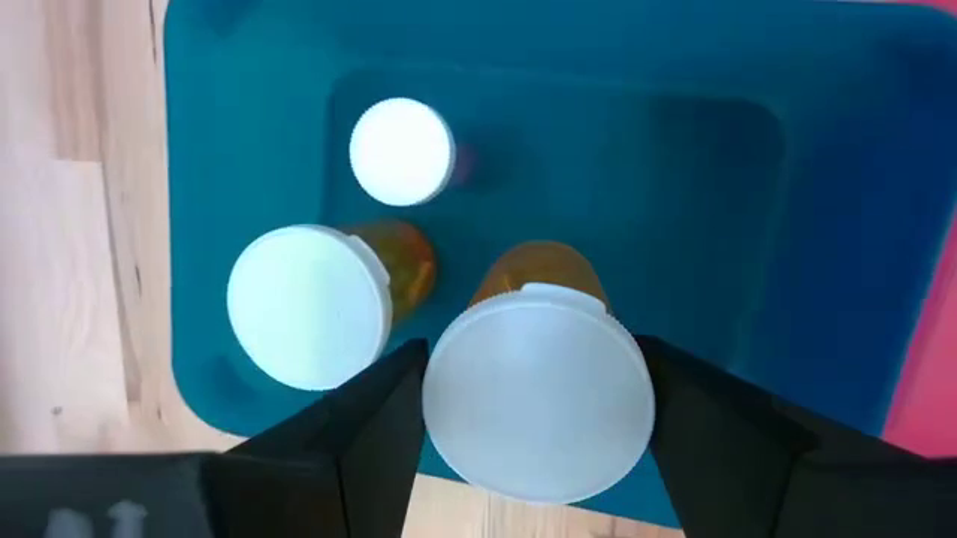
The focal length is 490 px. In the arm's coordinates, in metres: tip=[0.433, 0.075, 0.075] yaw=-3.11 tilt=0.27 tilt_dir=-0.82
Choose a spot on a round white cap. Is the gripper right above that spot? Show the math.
Round white cap: pixel (399, 144)
Going straight down, the gripper lands at: (527, 358)
Error right in the image ≈ -0.033 m
Error up in the image ≈ 0.049 m
Image right, in the arm's axes = (cos(yaw), sin(yaw)) = (cos(-3.11), sin(-3.11)) = (-1.000, -0.032)
Image up, in the arm's axes = (-sin(yaw), cos(yaw)) = (0.032, -1.000)
Move = error right × image right + error up × image up = -0.033 × (-1.000, -0.032) + 0.049 × (0.032, -1.000) = (0.035, -0.048) m
New position = tip + move = (0.433, 0.075) + (0.035, -0.048) = (0.468, 0.027) m
Distance to move = √(0.035² + (-0.048)²) = 0.059 m
Lined up (within 0.02 m)? 0.059 ≥ 0.02, so no
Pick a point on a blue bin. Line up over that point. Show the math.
Blue bin: pixel (709, 139)
Going straight down, the gripper lands at: (527, 358)
Error right in the image ≈ 0.055 m
Error up in the image ≈ 0.056 m
Image right, in the arm's axes = (cos(yaw), sin(yaw)) = (cos(-3.11), sin(-3.11)) = (-1.000, -0.032)
Image up, in the arm's axes = (-sin(yaw), cos(yaw)) = (0.032, -1.000)
Move = error right × image right + error up × image up = 0.055 × (-1.000, -0.032) + 0.056 × (0.032, -1.000) = (-0.053, -0.058) m
New position = tip + move = (0.433, 0.075) + (-0.053, -0.058) = (0.380, 0.017) m
Distance to move = √((-0.053)² + (-0.058)²) = 0.079 m
Lined up to begin with (within 0.02 m)? 0.079 ≥ 0.02, so no
